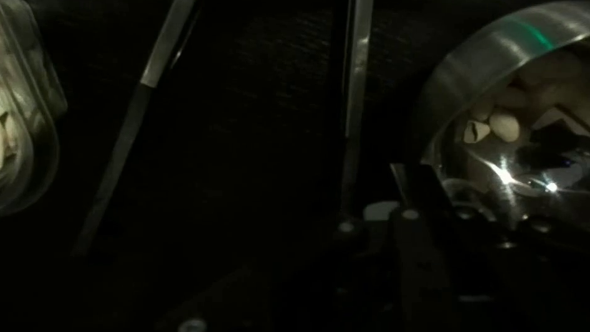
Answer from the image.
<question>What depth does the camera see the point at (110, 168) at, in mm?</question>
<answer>248 mm</answer>
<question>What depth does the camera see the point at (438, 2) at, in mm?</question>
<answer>224 mm</answer>
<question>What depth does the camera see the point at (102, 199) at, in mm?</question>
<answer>253 mm</answer>
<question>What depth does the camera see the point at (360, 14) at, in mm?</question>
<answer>224 mm</answer>
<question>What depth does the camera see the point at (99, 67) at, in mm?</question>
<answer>231 mm</answer>
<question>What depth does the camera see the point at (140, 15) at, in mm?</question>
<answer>224 mm</answer>
